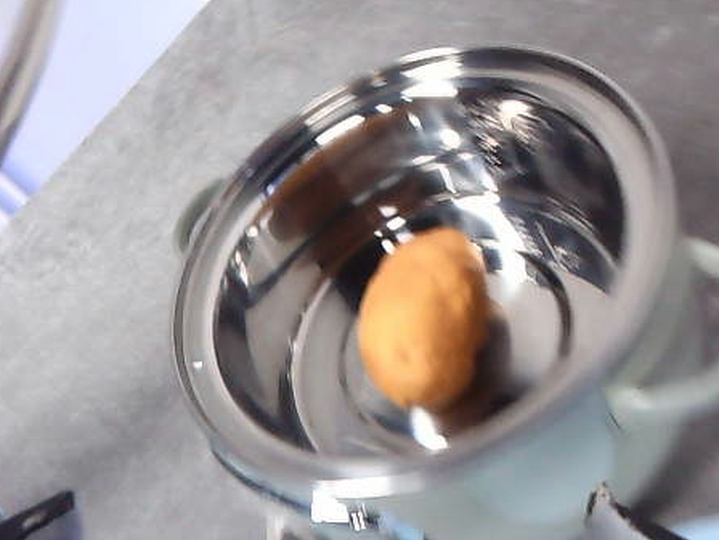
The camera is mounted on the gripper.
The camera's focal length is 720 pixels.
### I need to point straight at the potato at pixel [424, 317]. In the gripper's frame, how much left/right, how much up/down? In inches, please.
1.7 in right, 1.1 in down

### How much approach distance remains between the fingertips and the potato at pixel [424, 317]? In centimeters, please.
21.5 cm

